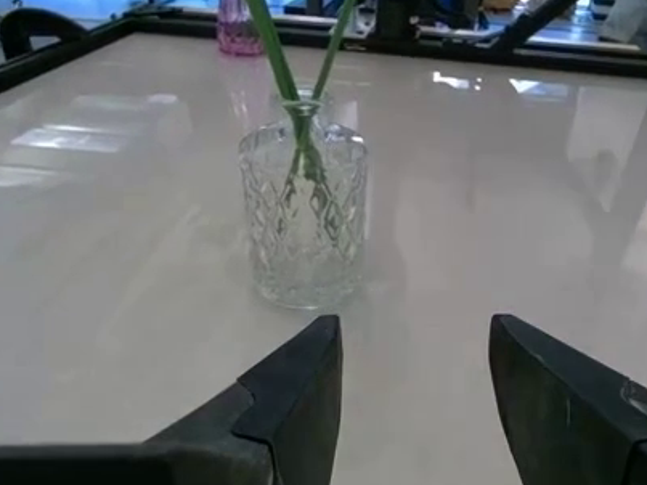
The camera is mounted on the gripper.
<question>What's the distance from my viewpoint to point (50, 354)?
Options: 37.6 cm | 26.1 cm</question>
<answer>26.1 cm</answer>
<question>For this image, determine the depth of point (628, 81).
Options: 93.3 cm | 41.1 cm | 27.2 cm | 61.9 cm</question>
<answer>61.9 cm</answer>
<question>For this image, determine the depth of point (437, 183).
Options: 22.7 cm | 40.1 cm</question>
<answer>40.1 cm</answer>
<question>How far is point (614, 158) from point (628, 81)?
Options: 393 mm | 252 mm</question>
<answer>252 mm</answer>
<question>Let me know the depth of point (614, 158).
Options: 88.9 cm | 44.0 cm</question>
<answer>44.0 cm</answer>
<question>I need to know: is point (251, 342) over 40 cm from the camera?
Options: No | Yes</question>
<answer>No</answer>
